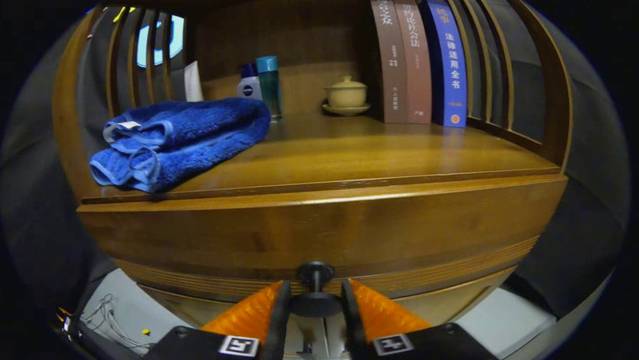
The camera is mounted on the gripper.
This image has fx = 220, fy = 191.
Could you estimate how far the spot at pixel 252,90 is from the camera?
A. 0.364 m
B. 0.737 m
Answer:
A.
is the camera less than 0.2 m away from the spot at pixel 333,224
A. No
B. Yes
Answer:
B.
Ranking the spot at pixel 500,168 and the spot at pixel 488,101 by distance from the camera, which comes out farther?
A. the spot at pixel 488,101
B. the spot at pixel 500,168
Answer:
A.
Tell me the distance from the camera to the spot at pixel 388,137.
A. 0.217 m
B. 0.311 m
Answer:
A.
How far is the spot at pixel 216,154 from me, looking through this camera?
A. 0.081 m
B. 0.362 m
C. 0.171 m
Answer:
C.
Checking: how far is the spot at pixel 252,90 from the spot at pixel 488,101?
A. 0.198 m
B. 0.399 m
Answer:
B.
